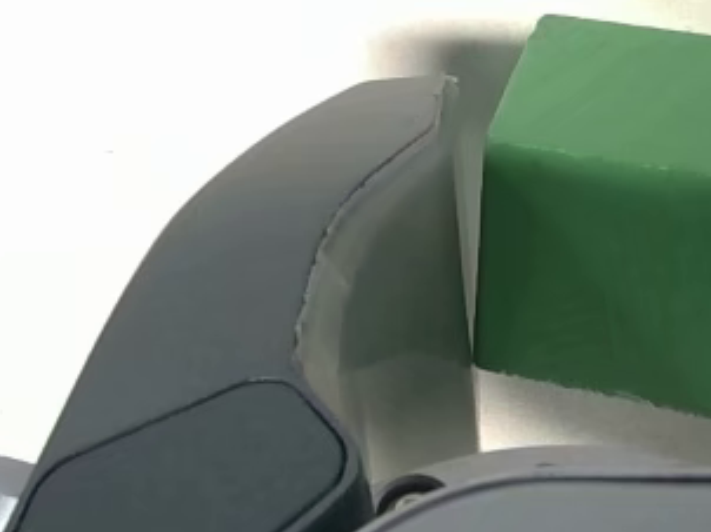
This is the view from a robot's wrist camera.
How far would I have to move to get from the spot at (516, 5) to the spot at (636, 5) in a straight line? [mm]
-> 19 mm
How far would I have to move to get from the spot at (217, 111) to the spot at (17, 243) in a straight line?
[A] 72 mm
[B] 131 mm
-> [A]
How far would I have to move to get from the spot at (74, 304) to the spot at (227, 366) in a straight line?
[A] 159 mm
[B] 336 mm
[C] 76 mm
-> [A]
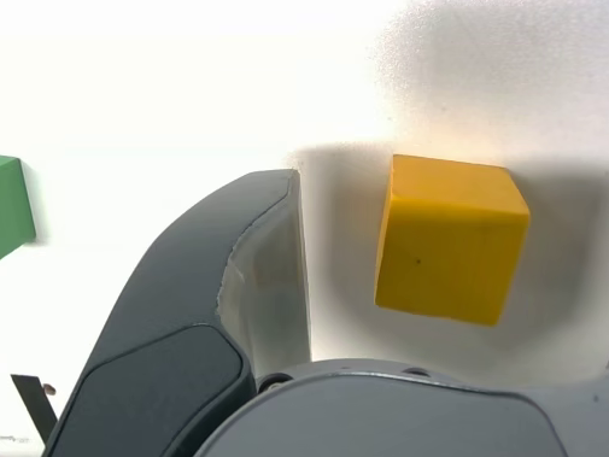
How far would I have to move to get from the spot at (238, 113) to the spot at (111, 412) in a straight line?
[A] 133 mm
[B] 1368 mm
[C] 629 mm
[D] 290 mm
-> [A]
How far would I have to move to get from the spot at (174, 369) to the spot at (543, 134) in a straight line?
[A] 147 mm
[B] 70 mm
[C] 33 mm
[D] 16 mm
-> [A]
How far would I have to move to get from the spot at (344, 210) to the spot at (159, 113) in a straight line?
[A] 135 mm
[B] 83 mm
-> [B]
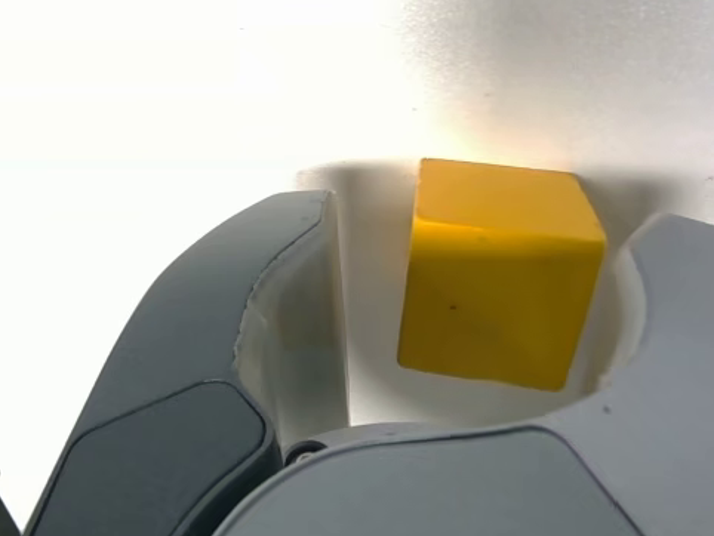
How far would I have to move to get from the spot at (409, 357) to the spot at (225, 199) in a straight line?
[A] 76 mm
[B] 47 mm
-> [A]
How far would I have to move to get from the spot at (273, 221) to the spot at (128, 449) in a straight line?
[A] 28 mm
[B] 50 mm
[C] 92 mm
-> [B]
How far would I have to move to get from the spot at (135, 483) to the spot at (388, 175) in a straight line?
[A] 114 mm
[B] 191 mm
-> [A]
